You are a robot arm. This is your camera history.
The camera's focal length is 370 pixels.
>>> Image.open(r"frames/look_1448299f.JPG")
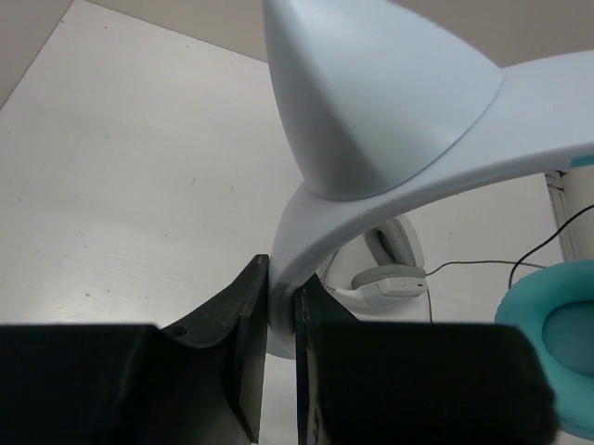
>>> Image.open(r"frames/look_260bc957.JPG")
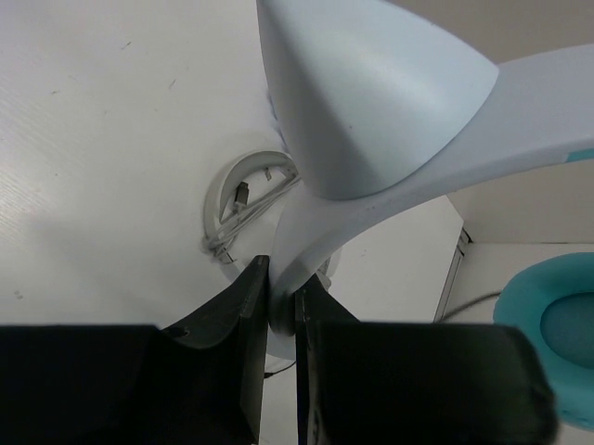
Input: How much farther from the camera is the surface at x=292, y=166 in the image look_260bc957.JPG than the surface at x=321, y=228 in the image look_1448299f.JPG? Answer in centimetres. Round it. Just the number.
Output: 44
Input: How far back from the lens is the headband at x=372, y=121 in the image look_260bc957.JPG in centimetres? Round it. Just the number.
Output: 8
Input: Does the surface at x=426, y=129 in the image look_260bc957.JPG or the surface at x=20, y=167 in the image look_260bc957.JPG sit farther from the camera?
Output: surface at x=20, y=167 in the image look_260bc957.JPG
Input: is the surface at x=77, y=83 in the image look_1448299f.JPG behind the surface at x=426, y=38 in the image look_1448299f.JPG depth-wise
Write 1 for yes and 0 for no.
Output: 1
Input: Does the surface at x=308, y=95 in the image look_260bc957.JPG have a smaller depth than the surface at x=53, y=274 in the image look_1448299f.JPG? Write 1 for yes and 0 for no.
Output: 1
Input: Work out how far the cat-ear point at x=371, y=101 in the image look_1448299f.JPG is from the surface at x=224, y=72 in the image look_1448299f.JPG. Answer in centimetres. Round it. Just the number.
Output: 70
